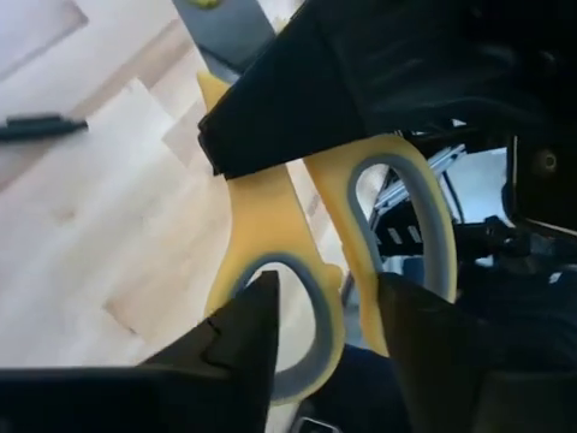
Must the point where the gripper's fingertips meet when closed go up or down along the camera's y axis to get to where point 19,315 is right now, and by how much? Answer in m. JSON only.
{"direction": "down", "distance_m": 0.036}

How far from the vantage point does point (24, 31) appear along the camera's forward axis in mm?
235

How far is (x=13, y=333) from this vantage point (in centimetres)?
21.9

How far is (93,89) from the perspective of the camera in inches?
10.39

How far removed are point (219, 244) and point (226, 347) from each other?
27.5 cm

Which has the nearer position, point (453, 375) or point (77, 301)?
point (453, 375)

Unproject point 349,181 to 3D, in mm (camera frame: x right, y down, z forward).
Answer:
(16, -9, 102)

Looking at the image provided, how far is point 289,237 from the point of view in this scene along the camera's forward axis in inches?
3.90

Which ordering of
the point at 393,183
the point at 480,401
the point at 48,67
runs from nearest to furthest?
1. the point at 480,401
2. the point at 48,67
3. the point at 393,183

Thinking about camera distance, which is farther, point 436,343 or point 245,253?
point 245,253

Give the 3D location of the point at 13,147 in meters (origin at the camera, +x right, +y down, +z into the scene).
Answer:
(-0.159, -0.040, 0.226)

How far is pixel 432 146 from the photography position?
56.4cm

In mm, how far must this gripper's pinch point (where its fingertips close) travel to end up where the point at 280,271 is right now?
284

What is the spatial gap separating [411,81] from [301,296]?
354mm

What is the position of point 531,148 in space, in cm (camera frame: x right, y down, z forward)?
(8.3, -2.3, 13.0)

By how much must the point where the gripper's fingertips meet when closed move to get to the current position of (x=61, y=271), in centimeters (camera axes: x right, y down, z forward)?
(-15.2, 1.4, 13.1)

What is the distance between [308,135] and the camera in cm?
7.8

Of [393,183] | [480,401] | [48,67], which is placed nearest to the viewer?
[480,401]

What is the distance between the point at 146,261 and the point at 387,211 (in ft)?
1.223

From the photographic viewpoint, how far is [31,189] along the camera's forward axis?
232mm

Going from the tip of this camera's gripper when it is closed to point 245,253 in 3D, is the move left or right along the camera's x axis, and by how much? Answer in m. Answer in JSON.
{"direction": "left", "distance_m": 0.023}

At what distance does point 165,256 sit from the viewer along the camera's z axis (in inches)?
11.58

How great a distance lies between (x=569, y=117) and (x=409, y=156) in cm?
4.1

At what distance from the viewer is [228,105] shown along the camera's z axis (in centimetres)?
7.9

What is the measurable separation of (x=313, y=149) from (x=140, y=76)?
25.7 centimetres

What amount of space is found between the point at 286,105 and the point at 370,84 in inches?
0.65

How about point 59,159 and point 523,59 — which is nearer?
point 523,59
